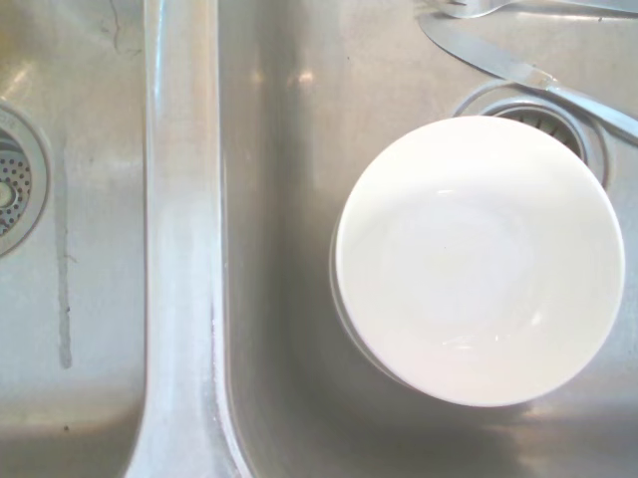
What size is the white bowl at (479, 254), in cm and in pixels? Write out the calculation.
Physical size ≈ 14.5 cm
Edges: (342, 214), (617, 306)
Size in the image = √((617 - 342)² + (306 - 214)²) = 290 px
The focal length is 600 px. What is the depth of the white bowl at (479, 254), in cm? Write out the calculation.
Distance = focal length × physical size / size in the image = 600 × 14.5 / 290 = 30.0 cm
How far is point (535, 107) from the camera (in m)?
0.409
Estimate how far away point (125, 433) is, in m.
0.392
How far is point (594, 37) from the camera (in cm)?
41.3
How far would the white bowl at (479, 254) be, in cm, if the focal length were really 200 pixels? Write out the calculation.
Distance = focal length × physical size / size in the image = 200 × 14.5 / 290 = 10.0 cm
